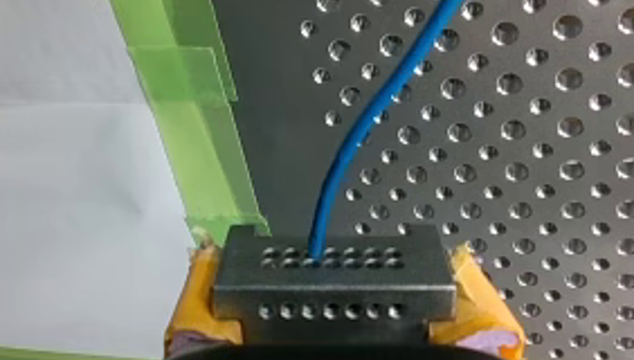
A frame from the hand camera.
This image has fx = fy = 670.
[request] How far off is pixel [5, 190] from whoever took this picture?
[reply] It's about 0.382 metres away.
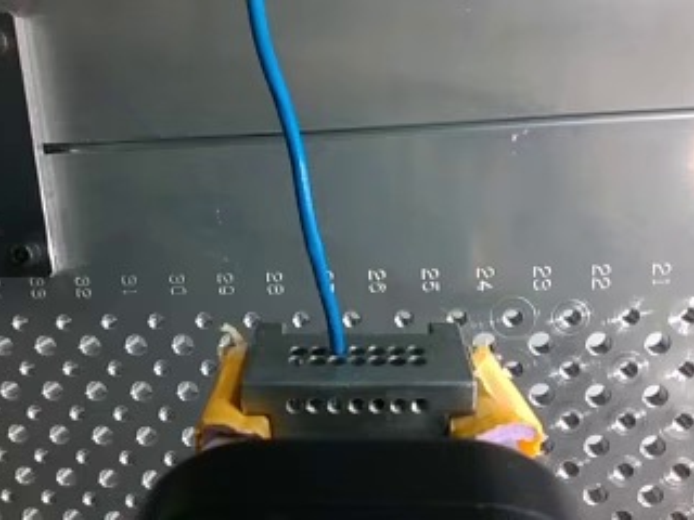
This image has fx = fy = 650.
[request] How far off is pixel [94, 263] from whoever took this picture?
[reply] It's about 0.263 metres away.
